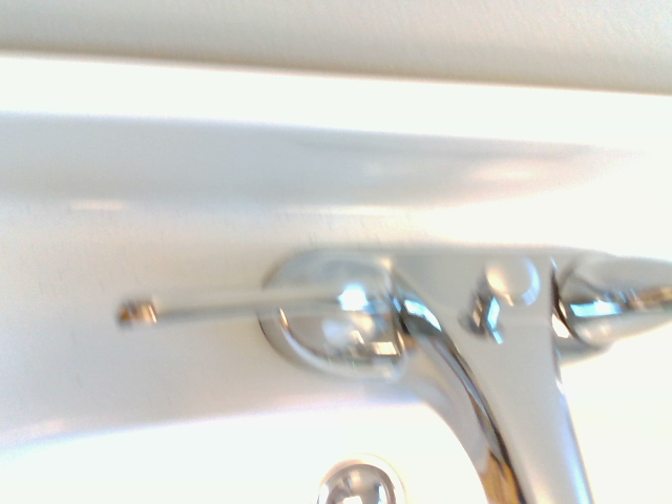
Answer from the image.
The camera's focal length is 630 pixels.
the point at x=208, y=356 range from camera: 45 cm
depth at the point at x=16, y=334: 42 cm
depth to the point at x=95, y=353: 43 cm
the point at x=68, y=278 distance from viewpoint: 44 cm
